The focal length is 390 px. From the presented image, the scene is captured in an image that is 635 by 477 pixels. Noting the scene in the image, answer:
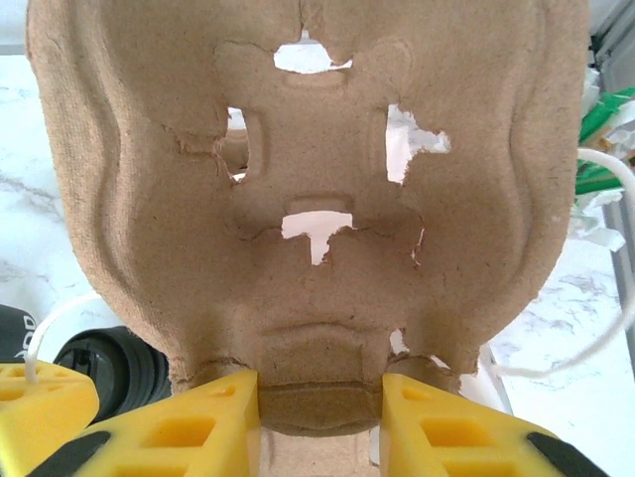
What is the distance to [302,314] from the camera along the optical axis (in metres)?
0.09

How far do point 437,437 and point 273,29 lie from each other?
0.287ft

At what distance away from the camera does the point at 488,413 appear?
0.07 metres

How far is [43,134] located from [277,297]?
625mm

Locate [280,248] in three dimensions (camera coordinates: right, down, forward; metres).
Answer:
(-0.010, 0.002, 0.101)

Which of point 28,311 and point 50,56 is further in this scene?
point 28,311

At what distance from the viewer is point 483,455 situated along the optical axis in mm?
58

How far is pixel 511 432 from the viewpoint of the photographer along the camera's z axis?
6.3cm

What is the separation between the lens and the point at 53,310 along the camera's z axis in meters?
0.48

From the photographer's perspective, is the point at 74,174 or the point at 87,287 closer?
the point at 74,174

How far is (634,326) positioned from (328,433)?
1.624ft

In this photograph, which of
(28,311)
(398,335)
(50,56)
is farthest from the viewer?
(28,311)

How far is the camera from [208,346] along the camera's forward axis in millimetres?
93

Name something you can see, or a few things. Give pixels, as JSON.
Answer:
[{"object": "cardboard cup tray", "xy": [317, 149]}]

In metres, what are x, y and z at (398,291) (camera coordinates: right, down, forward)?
(0.020, 0.012, 0.094)

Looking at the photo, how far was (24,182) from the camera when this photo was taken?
0.54 metres

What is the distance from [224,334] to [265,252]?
0.02 metres

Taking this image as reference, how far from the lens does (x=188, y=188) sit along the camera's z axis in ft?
0.29
